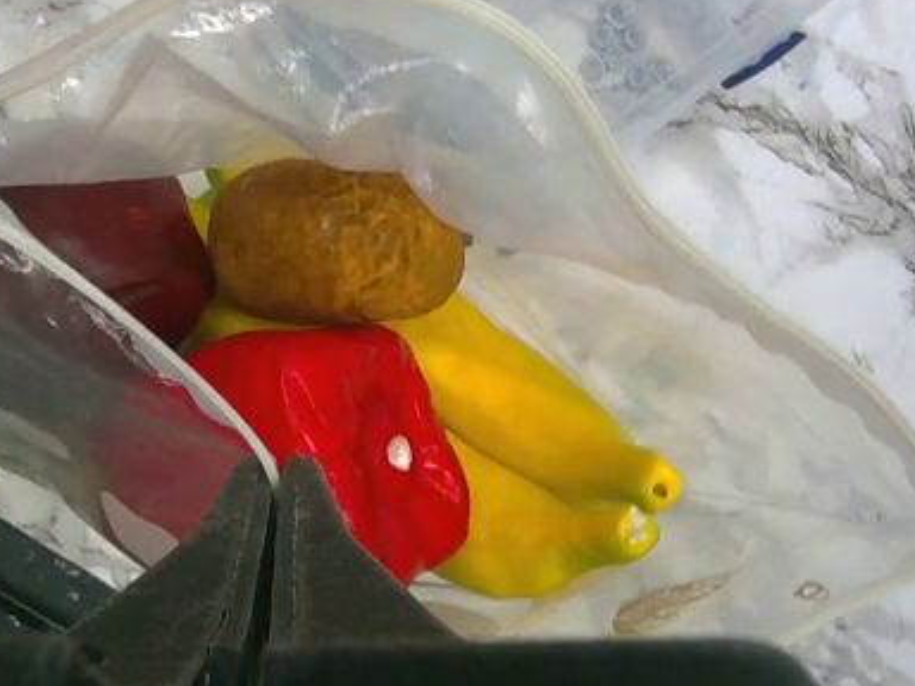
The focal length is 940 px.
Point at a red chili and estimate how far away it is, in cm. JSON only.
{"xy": [339, 398], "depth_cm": 19.4}
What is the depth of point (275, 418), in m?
0.19
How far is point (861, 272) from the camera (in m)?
0.41
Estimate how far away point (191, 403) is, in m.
0.15
